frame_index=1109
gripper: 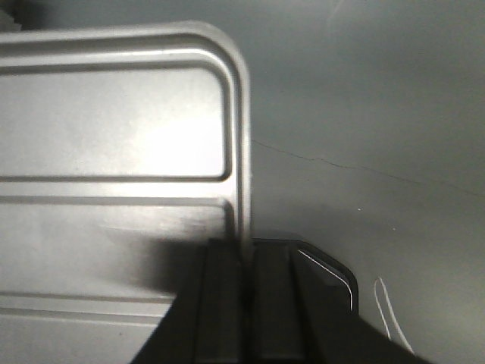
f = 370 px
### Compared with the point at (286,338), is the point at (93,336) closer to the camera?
No

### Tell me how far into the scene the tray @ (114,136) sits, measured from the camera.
11.8 centimeters

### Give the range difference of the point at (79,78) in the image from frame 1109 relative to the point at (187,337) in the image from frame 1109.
4.7 centimeters

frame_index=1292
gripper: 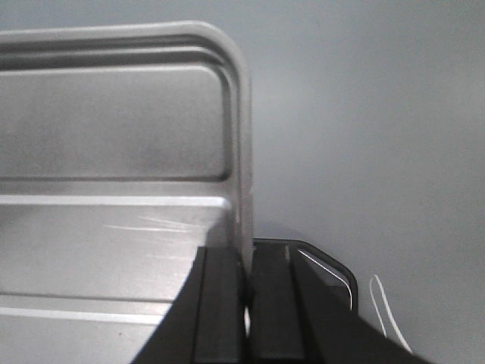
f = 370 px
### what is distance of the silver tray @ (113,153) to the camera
13.4 centimeters

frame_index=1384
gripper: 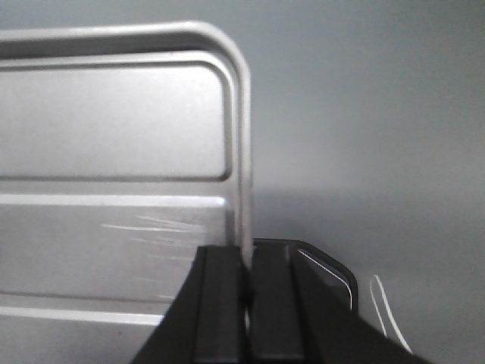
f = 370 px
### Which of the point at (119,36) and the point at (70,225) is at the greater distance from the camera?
The point at (70,225)

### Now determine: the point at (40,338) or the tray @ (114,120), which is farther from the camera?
The point at (40,338)

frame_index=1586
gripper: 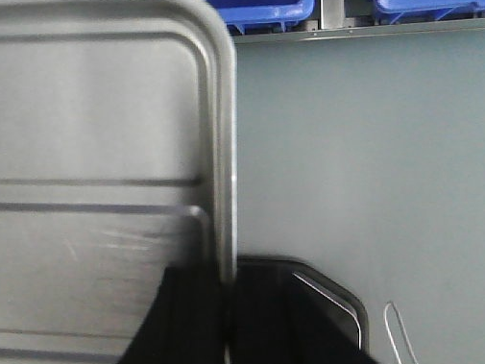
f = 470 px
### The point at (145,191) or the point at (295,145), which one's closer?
The point at (145,191)

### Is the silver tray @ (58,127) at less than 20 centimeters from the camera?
Yes

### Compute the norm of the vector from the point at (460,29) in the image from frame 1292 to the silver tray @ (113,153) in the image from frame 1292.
123.3 centimeters

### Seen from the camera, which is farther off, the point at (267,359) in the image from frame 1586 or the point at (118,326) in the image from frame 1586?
The point at (118,326) in the image from frame 1586

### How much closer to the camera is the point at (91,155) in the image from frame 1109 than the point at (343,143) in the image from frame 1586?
82.6 centimeters

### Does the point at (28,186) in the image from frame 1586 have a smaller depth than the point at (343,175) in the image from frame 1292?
Yes

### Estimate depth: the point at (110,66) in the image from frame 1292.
12.6 centimeters

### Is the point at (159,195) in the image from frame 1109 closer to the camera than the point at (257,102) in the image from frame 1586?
Yes

